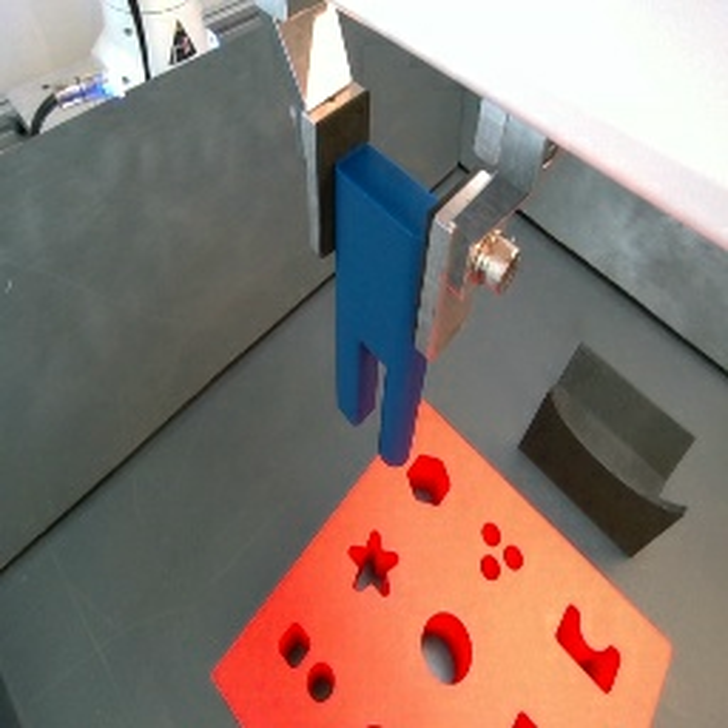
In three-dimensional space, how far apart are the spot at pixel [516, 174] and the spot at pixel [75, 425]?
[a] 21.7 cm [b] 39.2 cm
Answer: b
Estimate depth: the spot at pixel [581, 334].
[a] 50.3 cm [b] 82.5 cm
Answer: a
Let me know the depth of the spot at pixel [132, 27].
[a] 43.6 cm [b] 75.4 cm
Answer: a
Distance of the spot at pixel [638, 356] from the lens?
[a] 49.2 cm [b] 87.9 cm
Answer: a
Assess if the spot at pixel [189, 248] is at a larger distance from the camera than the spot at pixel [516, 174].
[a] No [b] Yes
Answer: b
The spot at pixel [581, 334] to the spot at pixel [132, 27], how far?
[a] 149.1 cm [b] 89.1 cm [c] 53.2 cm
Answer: c
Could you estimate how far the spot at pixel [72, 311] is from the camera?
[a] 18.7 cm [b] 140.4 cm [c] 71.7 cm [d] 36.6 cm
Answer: d
